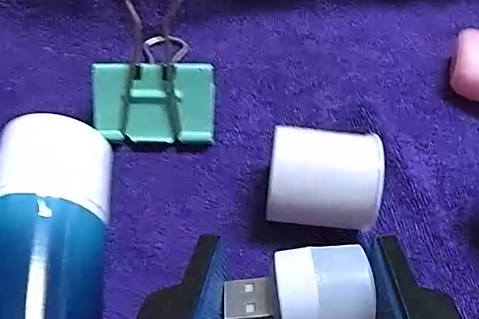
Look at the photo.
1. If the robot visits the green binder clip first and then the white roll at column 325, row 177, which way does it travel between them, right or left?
right
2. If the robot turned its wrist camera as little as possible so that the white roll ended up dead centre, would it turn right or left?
right
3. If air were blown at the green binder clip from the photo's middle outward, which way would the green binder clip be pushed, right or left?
left
